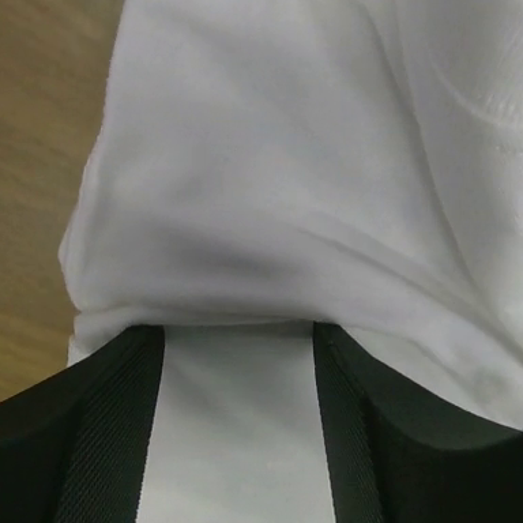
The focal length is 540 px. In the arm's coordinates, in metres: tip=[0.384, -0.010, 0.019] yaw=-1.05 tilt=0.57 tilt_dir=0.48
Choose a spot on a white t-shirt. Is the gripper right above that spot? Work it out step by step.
White t-shirt: pixel (409, 136)
Going straight down, the gripper lands at: (234, 325)
Offset right in the image ≈ 0.045 m
Offset up in the image ≈ 0.052 m
Image right, in the arm's axes = (cos(yaw), sin(yaw)) = (cos(-1.05), sin(-1.05)) = (0.498, -0.867)
Image up, in the arm's axes = (-sin(yaw), cos(yaw)) = (0.867, 0.498)
Move = offset right × image right + offset up × image up = 0.045 × (0.498, -0.867) + 0.052 × (0.867, 0.498) = (0.067, -0.013) m
Goal = tip + move = (0.384, -0.010) + (0.067, -0.013) = (0.451, -0.023) m
Length of the move = √(0.067² + (-0.013)²) = 0.068 m
Lined up (within 0.02 m)? 0.068 ≥ 0.02, so no
